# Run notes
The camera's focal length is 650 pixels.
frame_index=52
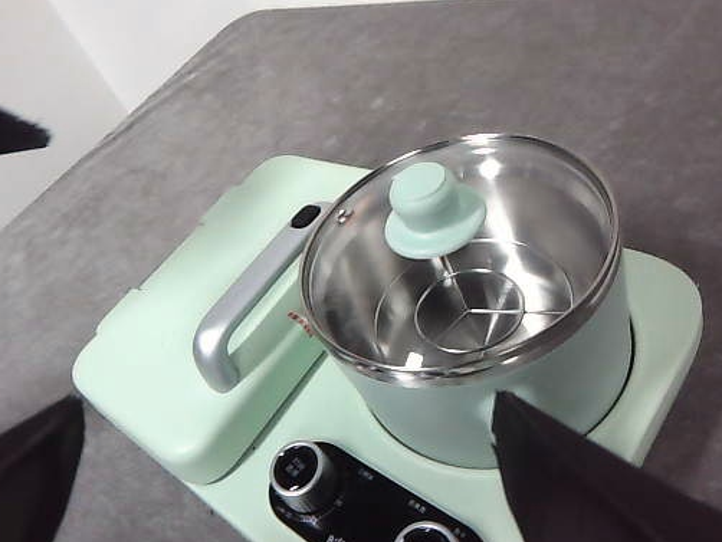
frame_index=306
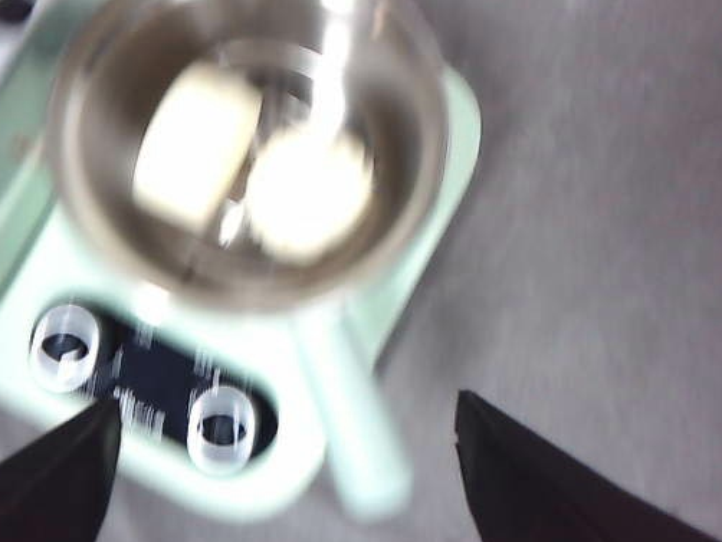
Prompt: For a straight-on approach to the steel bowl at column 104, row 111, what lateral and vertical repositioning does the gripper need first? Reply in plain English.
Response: 7.2cm to the left and 3.5cm up, roughly.

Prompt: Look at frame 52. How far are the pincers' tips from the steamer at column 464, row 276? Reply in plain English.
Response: roughly 23.4cm

